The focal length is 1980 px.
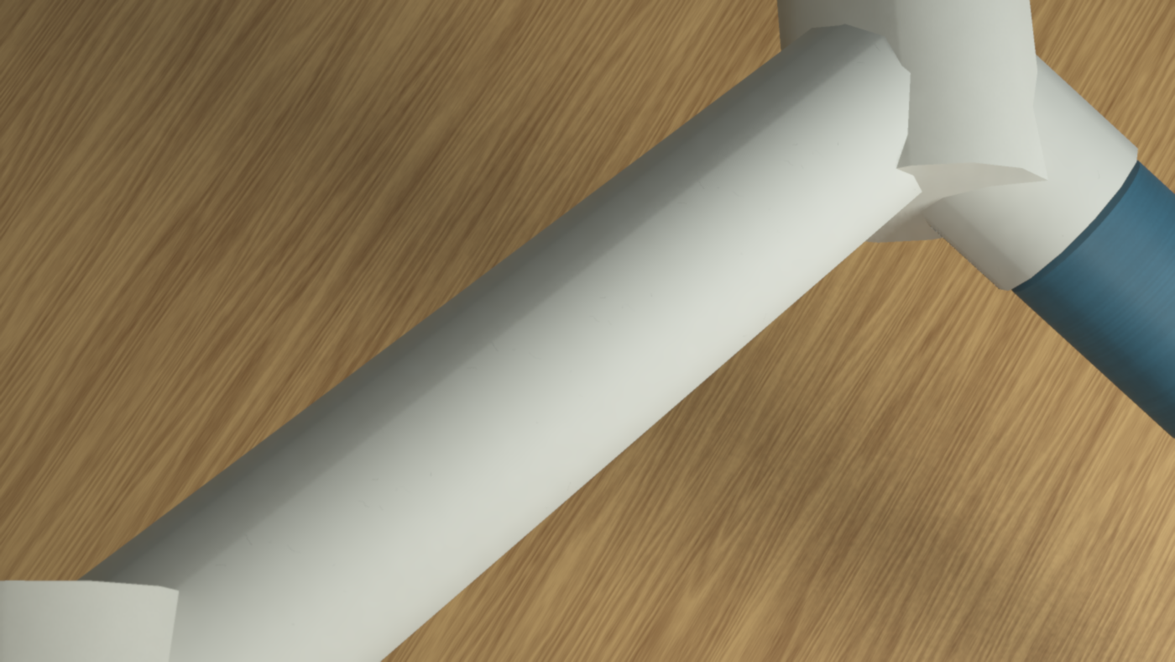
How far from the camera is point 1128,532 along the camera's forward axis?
35.01 inches

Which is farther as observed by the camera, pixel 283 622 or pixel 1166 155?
pixel 1166 155

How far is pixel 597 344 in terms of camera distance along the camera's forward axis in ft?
1.716

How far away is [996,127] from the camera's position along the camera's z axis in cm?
60.1

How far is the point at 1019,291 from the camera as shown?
64.2 centimetres

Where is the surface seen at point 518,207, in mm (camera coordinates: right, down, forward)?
(-32, -58, 929)

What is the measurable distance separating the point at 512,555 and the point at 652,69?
241 millimetres

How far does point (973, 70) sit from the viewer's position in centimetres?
60.2

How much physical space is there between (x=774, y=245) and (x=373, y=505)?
0.148 m

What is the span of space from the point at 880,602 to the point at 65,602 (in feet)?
1.698

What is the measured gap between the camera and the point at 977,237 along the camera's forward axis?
63.0 centimetres

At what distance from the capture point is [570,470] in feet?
1.705

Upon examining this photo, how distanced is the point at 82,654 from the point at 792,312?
20.99 inches

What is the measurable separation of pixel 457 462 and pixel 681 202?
0.107 metres

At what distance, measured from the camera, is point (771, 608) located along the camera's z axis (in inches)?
34.73

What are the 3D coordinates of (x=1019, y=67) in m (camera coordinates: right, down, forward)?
(0.134, -0.081, 0.614)

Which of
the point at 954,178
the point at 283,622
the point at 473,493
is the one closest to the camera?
the point at 283,622

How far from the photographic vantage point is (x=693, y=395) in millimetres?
906

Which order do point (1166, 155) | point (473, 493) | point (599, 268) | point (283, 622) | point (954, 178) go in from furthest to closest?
1. point (1166, 155)
2. point (954, 178)
3. point (599, 268)
4. point (473, 493)
5. point (283, 622)

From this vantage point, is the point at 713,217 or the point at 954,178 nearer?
the point at 713,217

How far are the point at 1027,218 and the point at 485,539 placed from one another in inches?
8.59

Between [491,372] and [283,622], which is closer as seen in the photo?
[283,622]

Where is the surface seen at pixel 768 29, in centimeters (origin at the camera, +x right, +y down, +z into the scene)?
(8.7, -14.4, 95.0)
